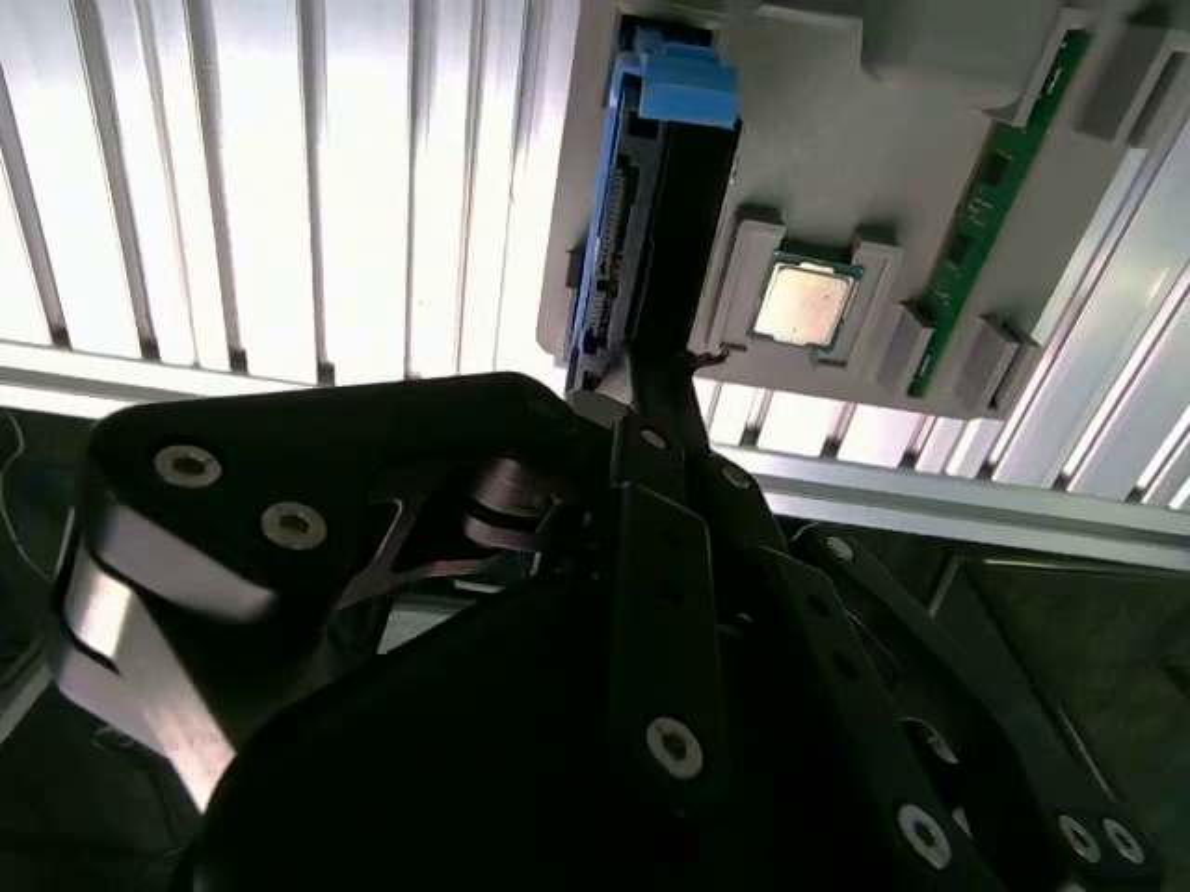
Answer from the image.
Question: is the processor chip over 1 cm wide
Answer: Yes.

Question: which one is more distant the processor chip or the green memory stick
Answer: processor chip

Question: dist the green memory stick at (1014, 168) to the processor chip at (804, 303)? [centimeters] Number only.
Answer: 8.3

